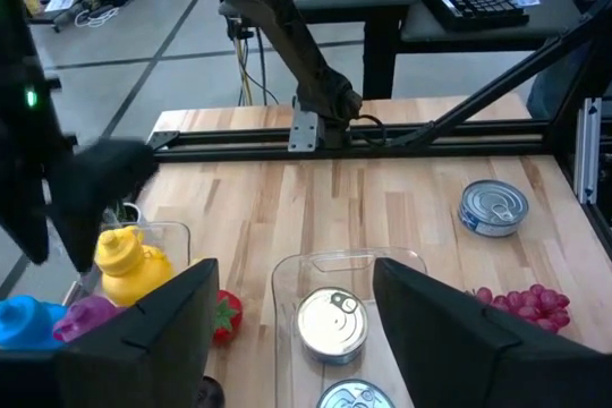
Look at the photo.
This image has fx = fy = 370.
Which way, left or right, should the view swing so the shot moves off the yellow bottle at (x=134, y=265) and onto the red tomato at (x=228, y=317)?
a. left
b. right
Answer:
b
If this photo were printed across a two-page spread, which page would the yellow bottle at (x=134, y=265) be on, left or right?
a. right
b. left
Answer:
b
